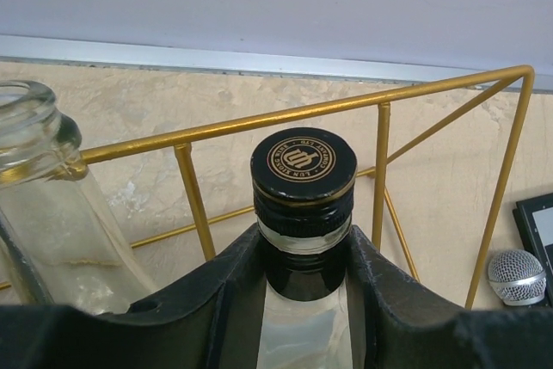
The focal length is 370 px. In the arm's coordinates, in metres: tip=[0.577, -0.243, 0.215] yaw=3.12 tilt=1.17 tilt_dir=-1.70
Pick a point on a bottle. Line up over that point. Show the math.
Bottle: pixel (27, 190)
Going straight down, the gripper lands at: (305, 230)
Error right in the image: about -0.083 m
Error up in the image: about 0.002 m
Image right, in the arm's axes = (cos(yaw), sin(yaw)) = (cos(3.12), sin(3.12)) = (-1.000, 0.022)
Image up, in the arm's axes = (-sin(yaw), cos(yaw)) = (-0.022, -1.000)
Move = error right * image right + error up * image up = -0.083 * (-1.000, 0.022) + 0.002 * (-0.022, -1.000) = (0.083, -0.004) m
New position = tip + move = (0.577, -0.243) + (0.083, -0.004) = (0.660, -0.247) m
Distance to move = sqrt(0.083^2 + (-0.004)^2) = 0.083 m
Lined up to begin with (within 0.02 m)? 0.083 >= 0.02, so no
